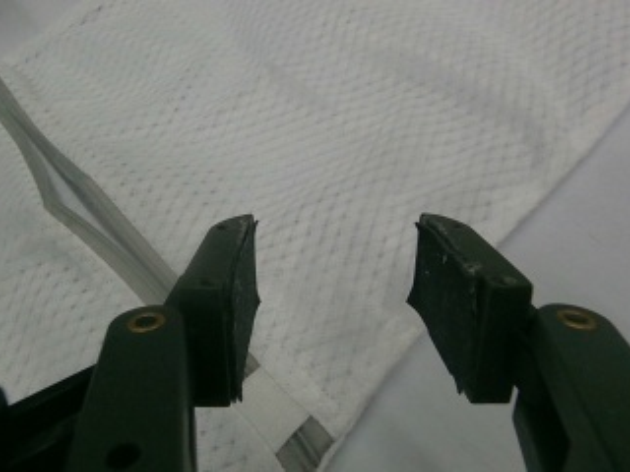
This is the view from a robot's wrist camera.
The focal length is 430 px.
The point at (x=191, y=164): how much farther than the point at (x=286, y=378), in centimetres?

5.1

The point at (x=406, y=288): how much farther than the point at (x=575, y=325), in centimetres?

8.9

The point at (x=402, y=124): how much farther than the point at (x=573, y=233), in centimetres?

3.2

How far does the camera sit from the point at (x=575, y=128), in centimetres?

17.8

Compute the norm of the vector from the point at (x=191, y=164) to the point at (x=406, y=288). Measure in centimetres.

11.1

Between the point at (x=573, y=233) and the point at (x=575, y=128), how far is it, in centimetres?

4.9

